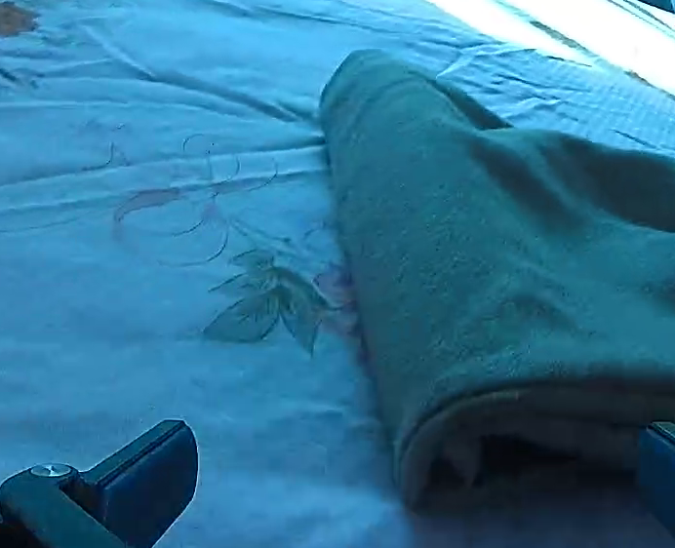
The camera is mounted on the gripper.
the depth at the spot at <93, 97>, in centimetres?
38.1

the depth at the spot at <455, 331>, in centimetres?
22.7

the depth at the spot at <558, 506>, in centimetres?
23.0

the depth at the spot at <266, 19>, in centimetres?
56.9

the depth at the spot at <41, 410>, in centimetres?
20.3

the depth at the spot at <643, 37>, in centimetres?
105.1

